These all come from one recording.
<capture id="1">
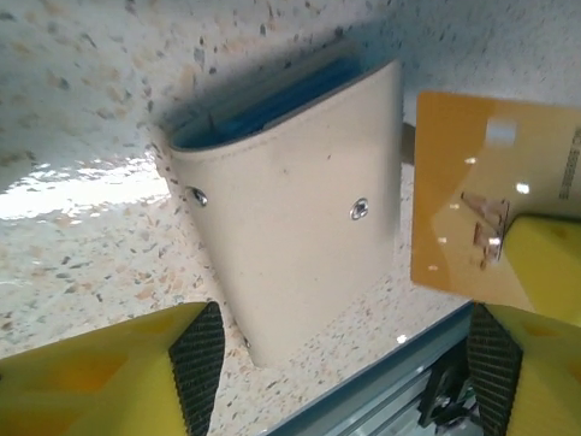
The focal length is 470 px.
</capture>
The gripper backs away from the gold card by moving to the left.
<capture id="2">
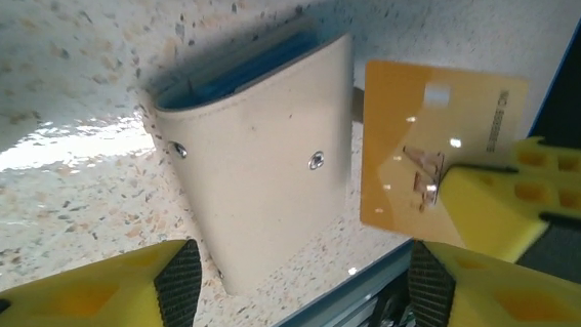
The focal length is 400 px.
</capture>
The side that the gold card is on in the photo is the right.
